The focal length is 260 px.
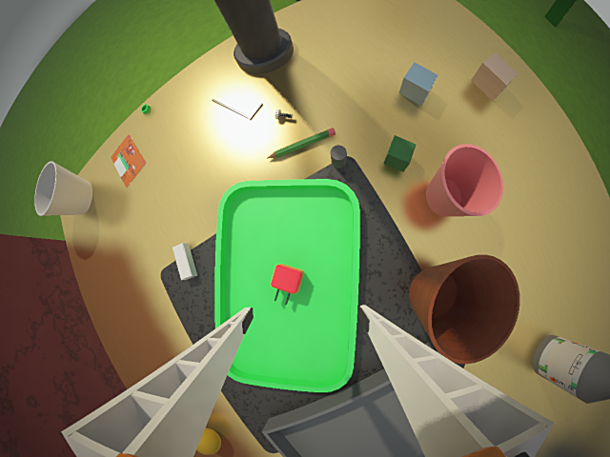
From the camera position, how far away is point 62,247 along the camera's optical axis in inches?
18.48

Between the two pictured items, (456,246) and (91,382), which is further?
(91,382)

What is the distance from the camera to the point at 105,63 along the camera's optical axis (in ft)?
4.395

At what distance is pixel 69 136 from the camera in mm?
1302

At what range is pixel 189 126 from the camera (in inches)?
13.16

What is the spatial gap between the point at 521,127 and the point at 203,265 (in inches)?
19.42

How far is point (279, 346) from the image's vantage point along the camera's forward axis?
283 mm

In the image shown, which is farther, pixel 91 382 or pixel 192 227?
pixel 91 382

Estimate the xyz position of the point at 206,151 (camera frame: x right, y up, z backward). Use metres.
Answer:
(-0.134, 0.105, -0.325)

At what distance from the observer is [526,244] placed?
25.5 cm

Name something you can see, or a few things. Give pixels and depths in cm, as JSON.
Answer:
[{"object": "tray", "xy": [323, 298], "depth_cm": 28.2}, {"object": "cup", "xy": [467, 307], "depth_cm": 23.1}, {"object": "block", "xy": [399, 153], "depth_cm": 25.8}, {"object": "plug", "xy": [287, 280], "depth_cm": 26.5}, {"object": "cap", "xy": [338, 156], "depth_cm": 27.0}, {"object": "pencil", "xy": [302, 143], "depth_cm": 29.7}]

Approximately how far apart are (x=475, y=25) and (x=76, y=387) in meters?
1.037

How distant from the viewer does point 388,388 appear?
10.23 inches

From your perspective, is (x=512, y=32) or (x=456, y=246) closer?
(x=456, y=246)

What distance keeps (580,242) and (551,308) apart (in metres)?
0.121

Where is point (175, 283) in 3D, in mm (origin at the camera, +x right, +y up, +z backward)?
(-173, -73, -312)

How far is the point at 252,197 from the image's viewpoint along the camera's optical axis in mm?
305

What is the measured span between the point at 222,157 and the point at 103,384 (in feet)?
1.824
